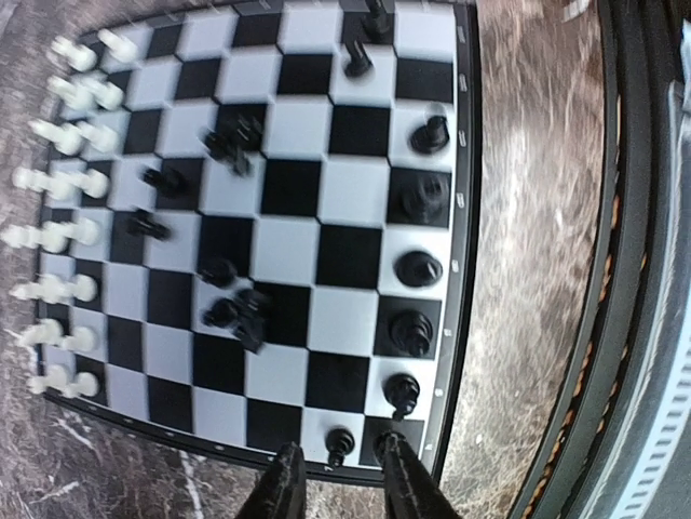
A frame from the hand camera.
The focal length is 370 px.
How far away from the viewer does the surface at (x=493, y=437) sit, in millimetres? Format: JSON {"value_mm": 185}
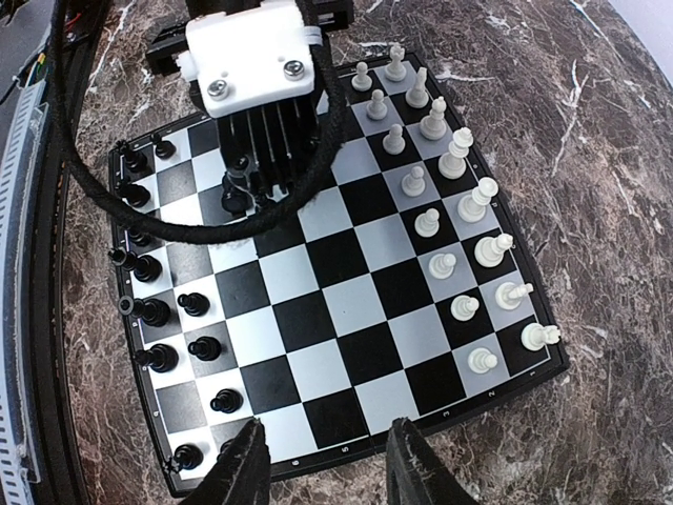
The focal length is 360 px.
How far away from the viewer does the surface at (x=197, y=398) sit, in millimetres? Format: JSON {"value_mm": 209}
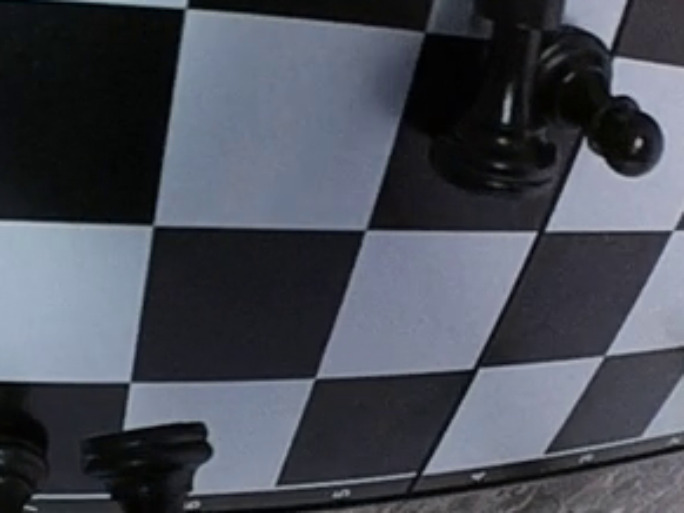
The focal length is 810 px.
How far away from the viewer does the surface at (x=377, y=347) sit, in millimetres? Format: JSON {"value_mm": 137}
